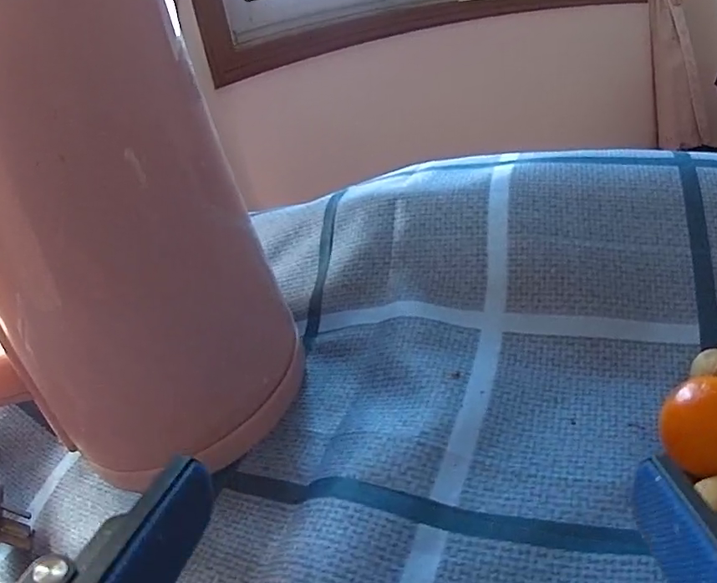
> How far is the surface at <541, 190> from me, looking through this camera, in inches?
About 9.9 in.
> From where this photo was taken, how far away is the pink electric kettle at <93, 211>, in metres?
About 0.165 m.
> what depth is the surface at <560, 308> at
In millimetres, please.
About 225 mm.
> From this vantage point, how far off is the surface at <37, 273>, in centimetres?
About 16.3 cm.
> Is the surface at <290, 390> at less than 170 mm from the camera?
No.
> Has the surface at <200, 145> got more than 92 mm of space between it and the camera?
Yes.
